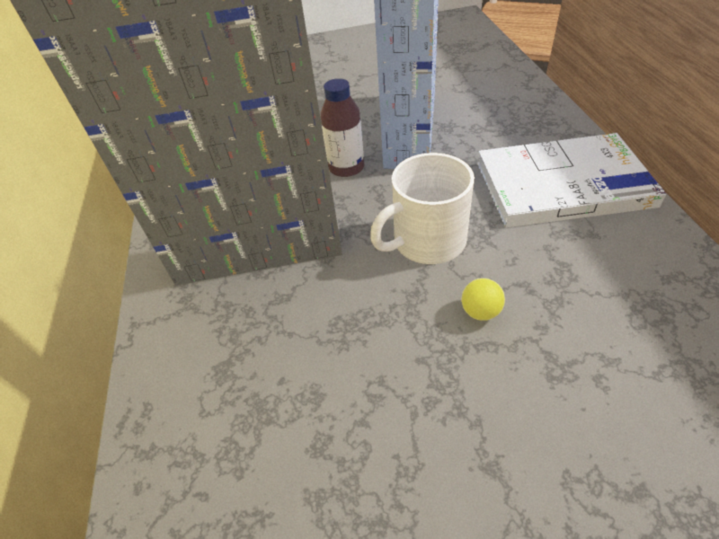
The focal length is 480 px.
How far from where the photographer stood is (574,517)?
0.35 metres

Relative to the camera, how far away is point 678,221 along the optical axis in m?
0.53

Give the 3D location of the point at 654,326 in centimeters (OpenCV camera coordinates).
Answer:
(27.3, 5.3, 44.9)

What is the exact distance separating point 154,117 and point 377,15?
25.1cm

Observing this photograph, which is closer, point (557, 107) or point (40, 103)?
point (557, 107)

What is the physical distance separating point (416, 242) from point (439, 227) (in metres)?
0.03

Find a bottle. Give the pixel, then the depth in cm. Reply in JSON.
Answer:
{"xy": [341, 129], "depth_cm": 58.0}

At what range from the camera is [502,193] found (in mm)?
557

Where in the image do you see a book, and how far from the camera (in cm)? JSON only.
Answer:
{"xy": [567, 180], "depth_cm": 56.3}

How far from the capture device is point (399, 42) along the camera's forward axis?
0.51 m

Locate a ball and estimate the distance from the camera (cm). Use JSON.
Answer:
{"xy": [483, 299], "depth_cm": 44.1}

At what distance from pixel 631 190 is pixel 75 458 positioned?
82.9cm

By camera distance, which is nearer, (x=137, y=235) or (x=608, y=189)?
(x=608, y=189)

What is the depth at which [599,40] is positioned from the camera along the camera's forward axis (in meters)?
0.92

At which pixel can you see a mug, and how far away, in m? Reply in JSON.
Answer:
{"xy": [423, 220], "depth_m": 0.476}

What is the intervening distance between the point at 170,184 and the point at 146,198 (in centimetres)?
2.8

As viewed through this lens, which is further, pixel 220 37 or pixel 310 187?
pixel 310 187

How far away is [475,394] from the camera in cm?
41.9

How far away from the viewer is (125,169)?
0.42m

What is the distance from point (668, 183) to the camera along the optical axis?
0.83 meters

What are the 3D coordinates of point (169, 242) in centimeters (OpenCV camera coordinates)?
(-19.0, -2.7, 48.4)
